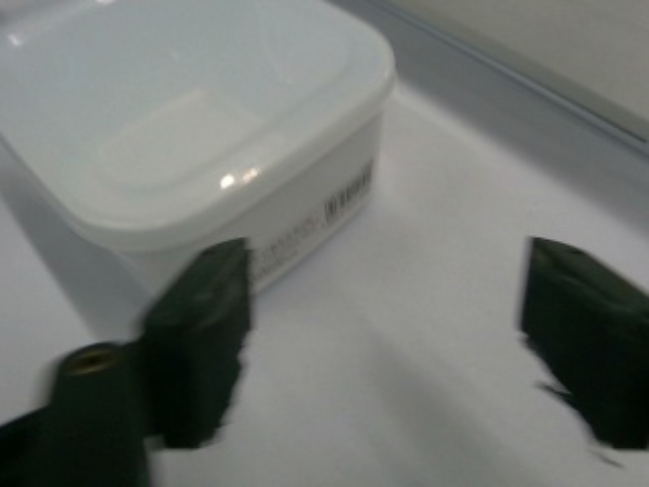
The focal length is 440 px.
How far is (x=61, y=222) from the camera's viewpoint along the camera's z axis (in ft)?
0.635

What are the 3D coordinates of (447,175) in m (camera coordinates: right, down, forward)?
(0.055, -0.031, 0.196)

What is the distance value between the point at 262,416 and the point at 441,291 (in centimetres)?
7.8

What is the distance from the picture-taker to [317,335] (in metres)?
0.159

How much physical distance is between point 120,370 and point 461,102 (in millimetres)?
207

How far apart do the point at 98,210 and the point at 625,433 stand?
121mm

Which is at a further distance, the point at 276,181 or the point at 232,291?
the point at 276,181

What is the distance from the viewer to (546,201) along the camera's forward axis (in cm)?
18.4

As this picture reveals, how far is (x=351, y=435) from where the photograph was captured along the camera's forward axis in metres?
0.140

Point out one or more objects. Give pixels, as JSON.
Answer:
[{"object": "tub", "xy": [185, 130]}]

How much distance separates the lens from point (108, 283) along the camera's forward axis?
176 mm

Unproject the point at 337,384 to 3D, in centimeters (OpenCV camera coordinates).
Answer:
(0.5, 4.8, 14.9)

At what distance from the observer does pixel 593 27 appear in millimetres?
224

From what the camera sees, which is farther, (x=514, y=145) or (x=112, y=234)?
(x=514, y=145)

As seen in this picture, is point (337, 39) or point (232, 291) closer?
point (232, 291)

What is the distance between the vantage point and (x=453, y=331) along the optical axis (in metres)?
0.156

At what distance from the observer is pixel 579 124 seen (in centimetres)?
20.8

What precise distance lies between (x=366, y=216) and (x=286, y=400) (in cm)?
8.1
